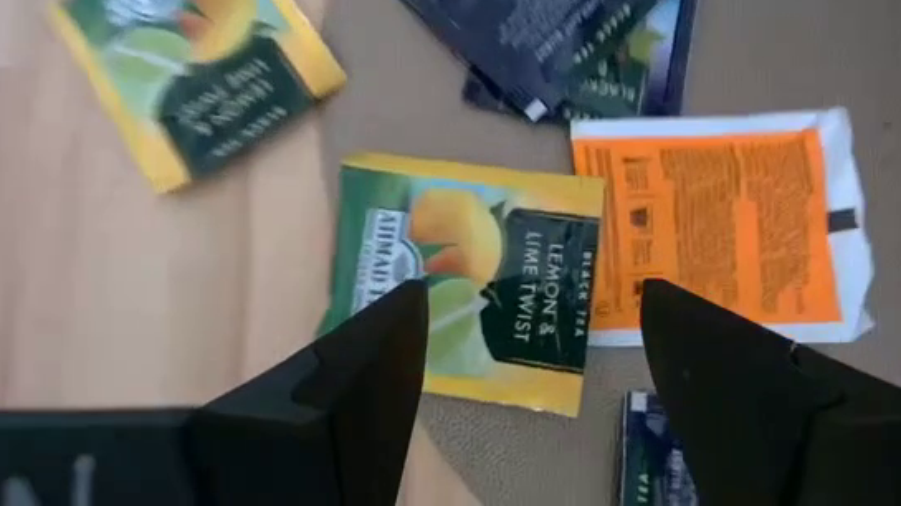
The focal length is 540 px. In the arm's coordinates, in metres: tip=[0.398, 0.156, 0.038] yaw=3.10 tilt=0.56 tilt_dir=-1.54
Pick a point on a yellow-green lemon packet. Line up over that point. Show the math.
Yellow-green lemon packet: pixel (458, 300)
Going straight down, the gripper lands at: (532, 312)
Gap right in the picture ~ -0.020 m
Gap up in the picture ~ 0.003 m
Picture right, in the arm's axes = (cos(yaw), sin(yaw)) = (cos(3.10), sin(3.10)) = (-0.999, 0.042)
Picture up, in the arm's axes = (-sin(yaw), cos(yaw)) = (-0.042, -0.999)
Move = gap right * picture right + gap up * picture up = -0.020 * (-0.999, 0.042) + 0.003 * (-0.042, -0.999) = (0.020, -0.004) m
Target = tip + move = (0.398, 0.156) + (0.020, -0.004) = (0.418, 0.152) m
Length of the move = sqrt(0.020**2 + (-0.004)**2) = 0.02040 m
Lined up already (within 0.02 m)? 0.02040 >= 0.02, so no
